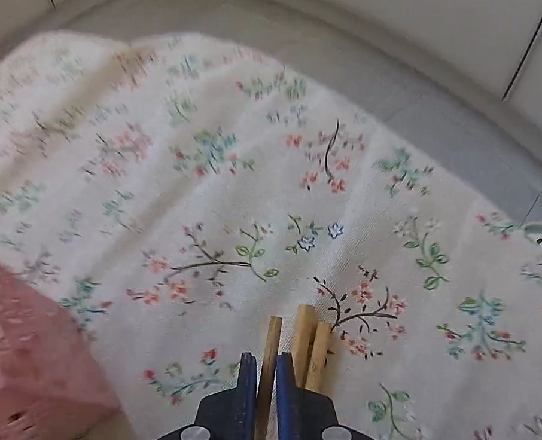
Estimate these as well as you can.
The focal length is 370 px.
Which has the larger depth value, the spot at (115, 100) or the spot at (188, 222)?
That's the spot at (115, 100).
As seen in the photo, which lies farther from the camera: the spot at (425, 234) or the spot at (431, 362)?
The spot at (425, 234), it's more distant.
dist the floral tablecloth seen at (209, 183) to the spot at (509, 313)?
I'd say 20.3cm.
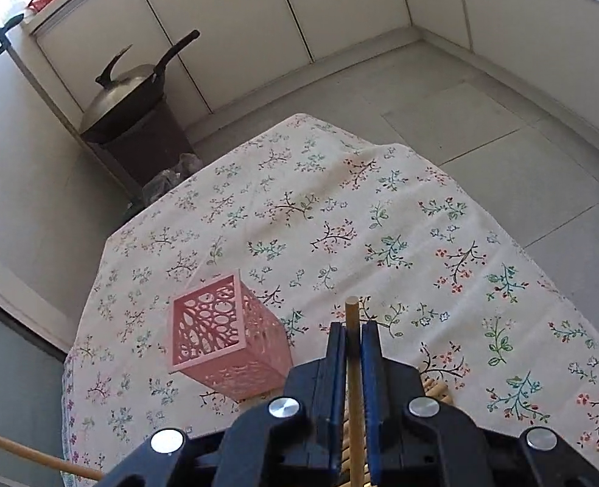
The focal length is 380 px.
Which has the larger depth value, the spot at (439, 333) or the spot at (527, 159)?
That's the spot at (527, 159).
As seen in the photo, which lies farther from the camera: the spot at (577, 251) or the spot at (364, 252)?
The spot at (577, 251), it's more distant.
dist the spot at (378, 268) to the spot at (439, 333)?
I'd say 9.9cm.
